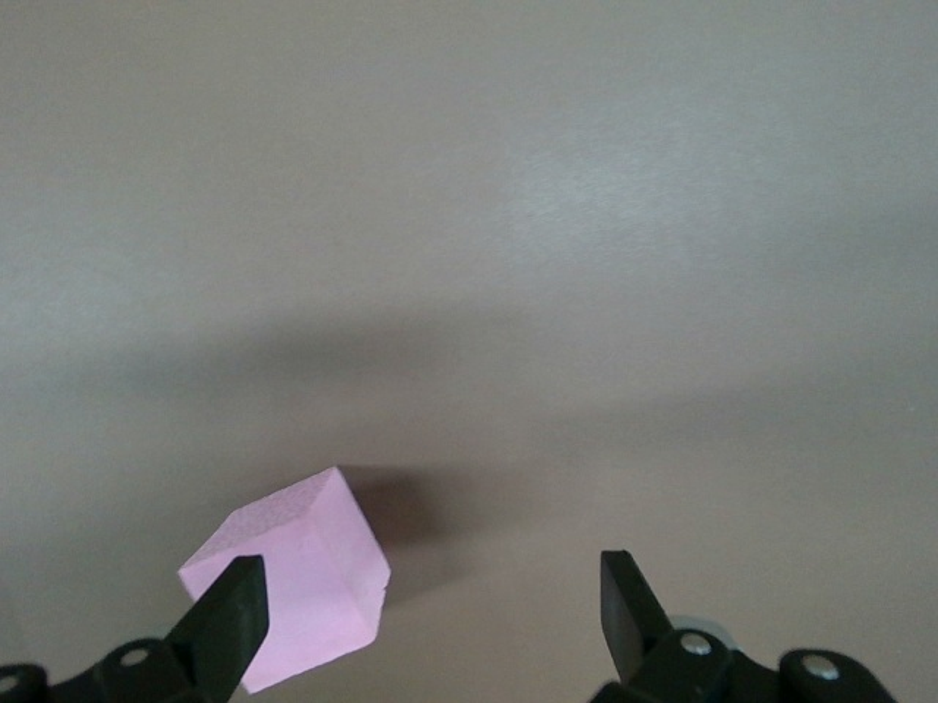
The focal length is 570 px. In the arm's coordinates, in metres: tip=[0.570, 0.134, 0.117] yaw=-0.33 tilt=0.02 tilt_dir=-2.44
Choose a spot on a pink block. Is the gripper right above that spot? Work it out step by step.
Pink block: at (327, 567)
Going straight down, the gripper lands at: (451, 439)
Offset right in the picture ≈ -0.049 m
Offset up in the picture ≈ -0.036 m
Picture right, in the arm's axes = (cos(yaw), sin(yaw)) = (cos(-0.33), sin(-0.33)) = (0.946, -0.324)
Picture up, in the arm's axes = (-sin(yaw), cos(yaw)) = (0.324, 0.946)
Move = offset right * picture right + offset up * picture up = -0.049 * (0.946, -0.324) + (-0.036) * (0.324, 0.946) = (-0.058, -0.018) m
Goal = tip + move = (0.570, 0.134) + (-0.058, -0.018) = (0.512, 0.116) m
Length of the move = sqrt((-0.058)^2 + (-0.018)^2) = 0.061 m
Lined up (within 0.02 m)? 0.061 >= 0.02, so no
